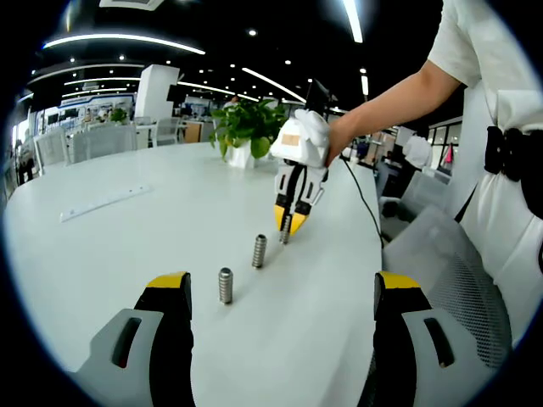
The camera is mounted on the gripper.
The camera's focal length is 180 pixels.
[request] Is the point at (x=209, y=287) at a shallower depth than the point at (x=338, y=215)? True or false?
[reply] True
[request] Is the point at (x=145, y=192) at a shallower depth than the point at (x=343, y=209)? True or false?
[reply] True
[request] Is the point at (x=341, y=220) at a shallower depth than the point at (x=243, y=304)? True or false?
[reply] False
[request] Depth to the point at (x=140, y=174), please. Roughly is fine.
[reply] 480 mm
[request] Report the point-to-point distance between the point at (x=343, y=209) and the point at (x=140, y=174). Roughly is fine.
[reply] 695 mm
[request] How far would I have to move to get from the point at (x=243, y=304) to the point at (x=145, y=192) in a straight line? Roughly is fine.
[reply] 393 mm
